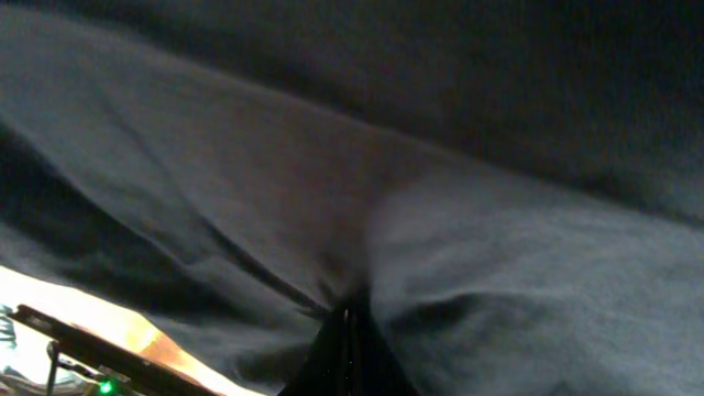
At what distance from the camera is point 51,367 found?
442mm

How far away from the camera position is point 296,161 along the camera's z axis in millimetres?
96

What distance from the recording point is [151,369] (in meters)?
0.416

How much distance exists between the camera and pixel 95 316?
0.367 metres

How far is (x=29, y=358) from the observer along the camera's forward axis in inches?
18.25

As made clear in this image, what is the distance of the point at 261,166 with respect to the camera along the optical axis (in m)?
0.102

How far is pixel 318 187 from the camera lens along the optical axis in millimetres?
99

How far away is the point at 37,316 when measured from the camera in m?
0.470
